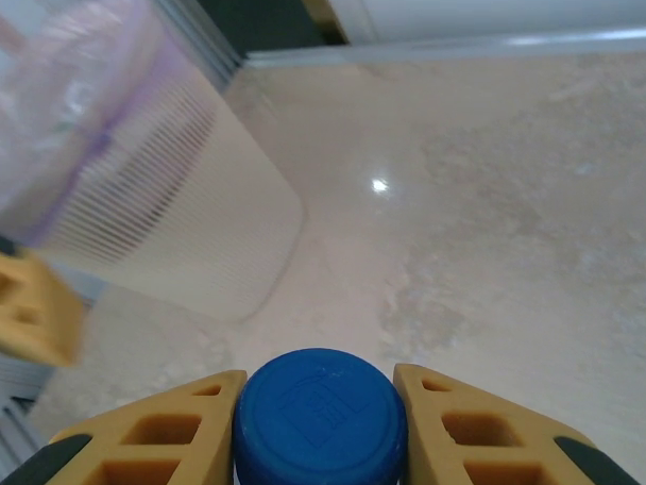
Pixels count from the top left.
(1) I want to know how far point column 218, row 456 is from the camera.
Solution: 0.067 metres
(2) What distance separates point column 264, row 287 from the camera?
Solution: 0.524 metres
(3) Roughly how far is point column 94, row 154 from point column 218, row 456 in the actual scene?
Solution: 0.308 metres
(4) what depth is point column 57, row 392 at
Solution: 0.636 metres
